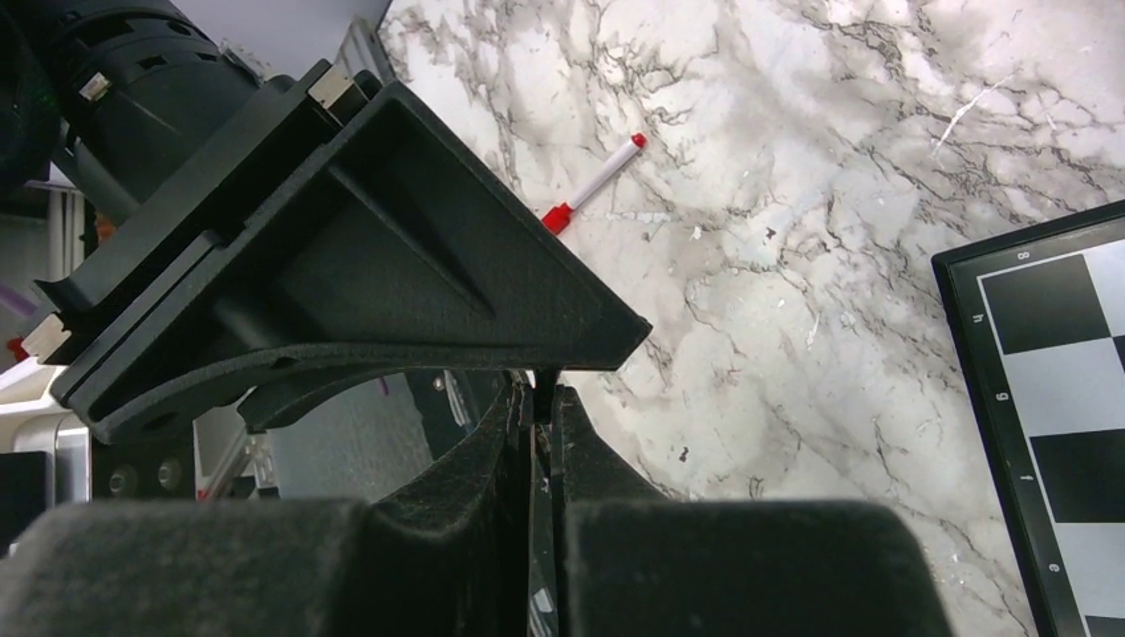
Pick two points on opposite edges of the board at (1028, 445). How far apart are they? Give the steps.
Real size ≈ 14.1 cm
Endpoints: (1028, 228), (1028, 597)
Apparent size = 597 - 228 = 369 px
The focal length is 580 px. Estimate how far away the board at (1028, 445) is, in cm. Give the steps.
Depth = focal length · real size / apparent size = 580 · 14.1 / 369 = 22.2 cm
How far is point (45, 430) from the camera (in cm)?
14.6
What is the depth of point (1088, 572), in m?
0.20
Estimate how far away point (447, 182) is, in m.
0.14
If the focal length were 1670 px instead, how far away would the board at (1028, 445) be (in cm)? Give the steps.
Depth = focal length · real size / apparent size = 1670 · 14.1 / 369 = 63.8 cm
